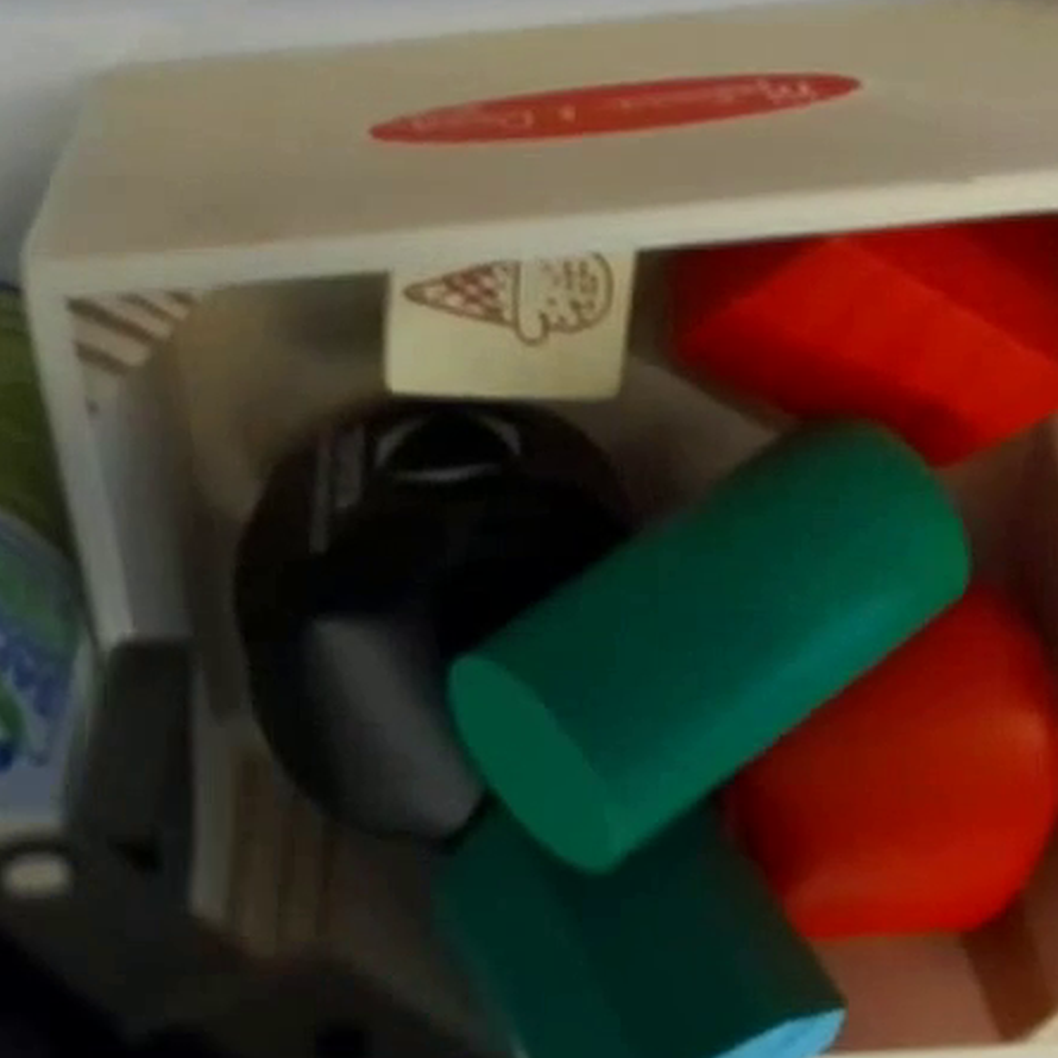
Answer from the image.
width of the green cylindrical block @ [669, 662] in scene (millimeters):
27
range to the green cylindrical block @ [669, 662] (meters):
0.195
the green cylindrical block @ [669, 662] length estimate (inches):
2.5
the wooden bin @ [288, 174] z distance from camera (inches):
7.4
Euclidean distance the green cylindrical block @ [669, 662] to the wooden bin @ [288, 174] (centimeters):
6.8
